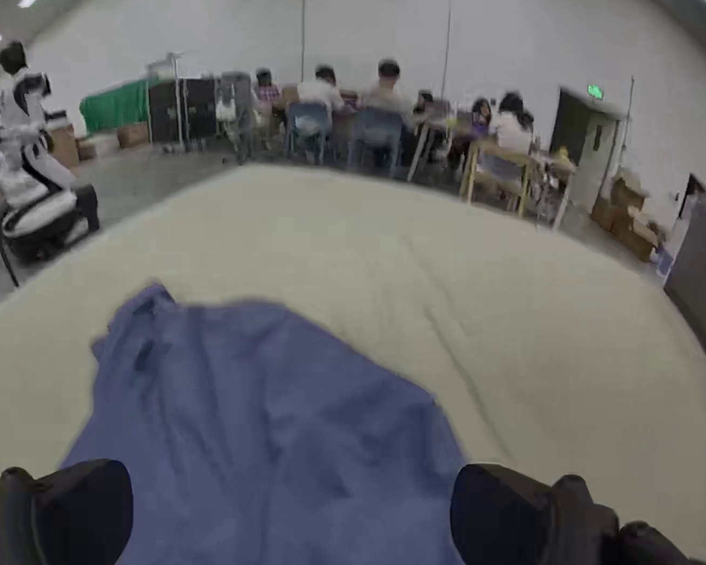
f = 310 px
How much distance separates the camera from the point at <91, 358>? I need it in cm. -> 27.5 centimetres
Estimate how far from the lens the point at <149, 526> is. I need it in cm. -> 14.7 centimetres
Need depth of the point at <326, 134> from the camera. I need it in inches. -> 113.9 inches
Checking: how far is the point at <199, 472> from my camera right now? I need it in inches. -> 7.8 inches
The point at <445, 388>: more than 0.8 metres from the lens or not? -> No
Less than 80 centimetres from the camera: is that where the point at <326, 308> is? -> Yes
